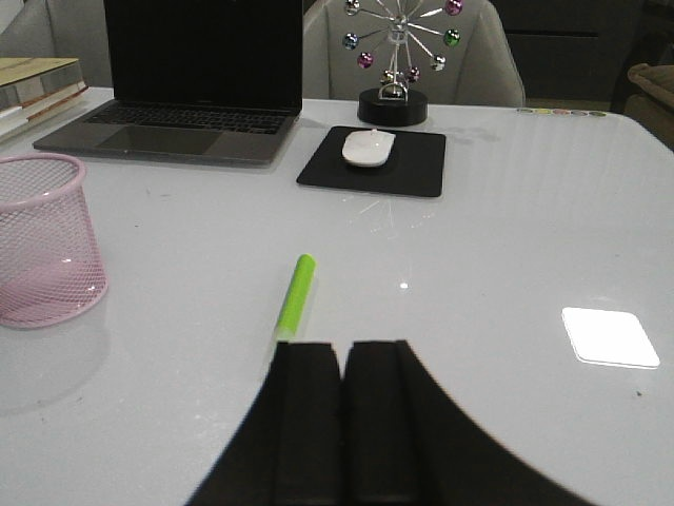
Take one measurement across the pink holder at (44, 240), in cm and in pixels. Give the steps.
True span ≈ 12.5 cm
Edge pixels: (53, 154), (53, 324)
Apparent span = 324 - 154 = 170 px
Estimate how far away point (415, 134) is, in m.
0.73
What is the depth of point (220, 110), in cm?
78.5
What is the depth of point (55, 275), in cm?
36.2
